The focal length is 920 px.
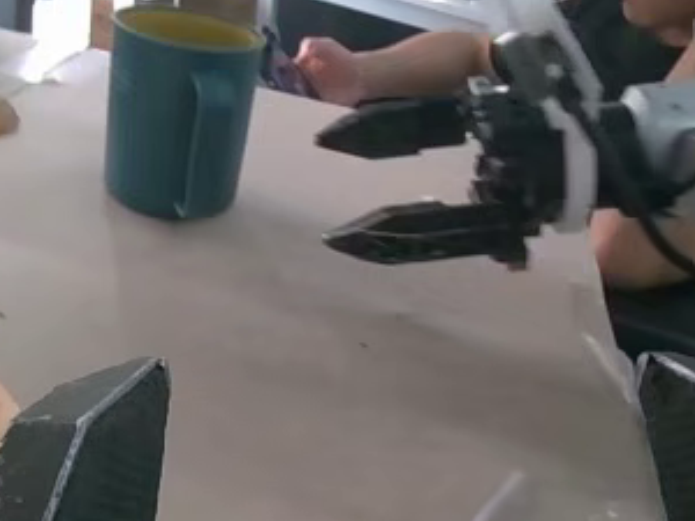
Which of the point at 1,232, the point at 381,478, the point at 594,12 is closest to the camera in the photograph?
the point at 381,478

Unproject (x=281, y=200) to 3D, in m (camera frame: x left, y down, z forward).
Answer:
(0.039, -0.035, 0.549)

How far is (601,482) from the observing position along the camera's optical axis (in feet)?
1.177

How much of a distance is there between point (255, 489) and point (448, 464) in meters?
0.080

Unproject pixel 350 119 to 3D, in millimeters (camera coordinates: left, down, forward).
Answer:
(-2, -72, 475)

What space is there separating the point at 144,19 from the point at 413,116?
0.149 metres

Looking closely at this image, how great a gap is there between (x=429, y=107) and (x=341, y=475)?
0.212 m

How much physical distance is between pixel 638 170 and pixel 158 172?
9.12 inches

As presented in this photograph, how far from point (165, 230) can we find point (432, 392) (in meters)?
0.176

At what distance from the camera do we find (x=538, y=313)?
0.481m

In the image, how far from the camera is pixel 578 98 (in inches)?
15.17

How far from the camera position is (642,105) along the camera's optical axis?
41.1 cm

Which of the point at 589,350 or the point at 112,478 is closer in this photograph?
the point at 112,478

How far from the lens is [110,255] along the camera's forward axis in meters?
0.448

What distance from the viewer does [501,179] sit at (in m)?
0.397

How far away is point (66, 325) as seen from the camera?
38.7 cm

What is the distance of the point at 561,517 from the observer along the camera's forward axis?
33.5 cm

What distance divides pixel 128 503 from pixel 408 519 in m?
0.248

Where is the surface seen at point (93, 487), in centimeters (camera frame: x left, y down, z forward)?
(2.1, 1.9, 7.4)

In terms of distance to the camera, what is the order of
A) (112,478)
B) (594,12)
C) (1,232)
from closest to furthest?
(112,478) < (1,232) < (594,12)

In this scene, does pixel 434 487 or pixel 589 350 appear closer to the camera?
pixel 434 487

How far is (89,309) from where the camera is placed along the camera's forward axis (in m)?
0.402

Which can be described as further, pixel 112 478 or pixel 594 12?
pixel 594 12
